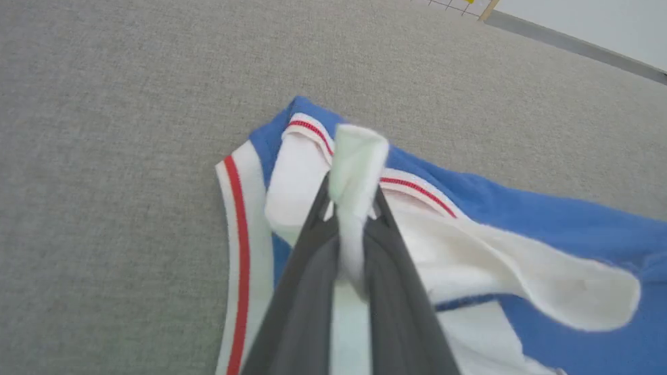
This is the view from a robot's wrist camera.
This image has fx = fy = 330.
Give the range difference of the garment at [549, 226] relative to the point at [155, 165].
46 millimetres
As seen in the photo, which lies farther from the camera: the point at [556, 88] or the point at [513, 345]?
the point at [556, 88]
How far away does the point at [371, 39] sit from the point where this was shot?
257 millimetres
